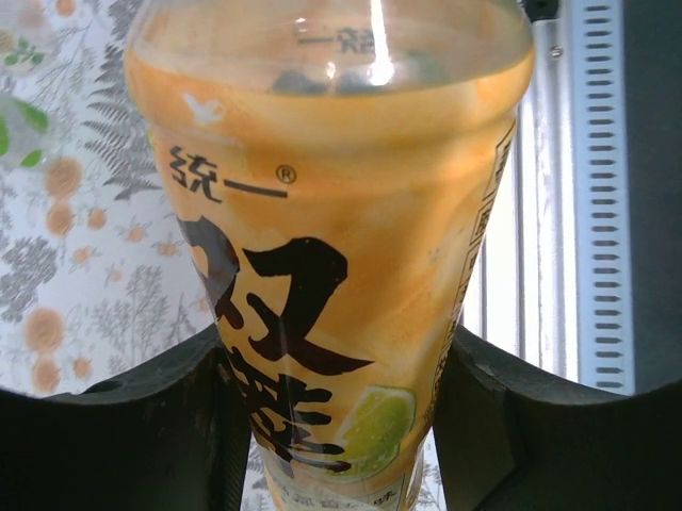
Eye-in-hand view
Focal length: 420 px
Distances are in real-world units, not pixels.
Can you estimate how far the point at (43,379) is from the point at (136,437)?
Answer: 0.416m
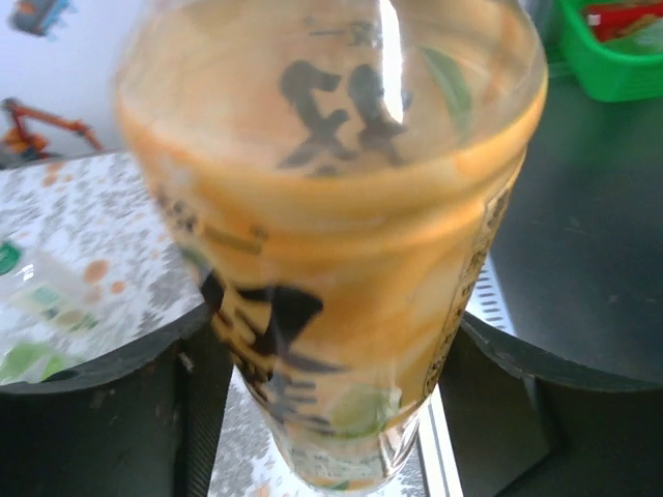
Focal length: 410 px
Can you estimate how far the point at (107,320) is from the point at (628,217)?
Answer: 0.711m
